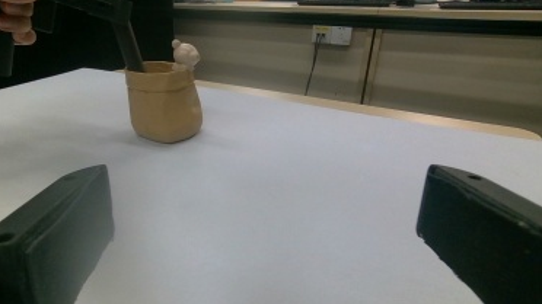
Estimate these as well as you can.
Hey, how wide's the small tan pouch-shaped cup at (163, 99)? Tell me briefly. Best guess: 7.6 cm.
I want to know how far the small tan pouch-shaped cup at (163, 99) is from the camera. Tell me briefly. Around 33.2 cm.
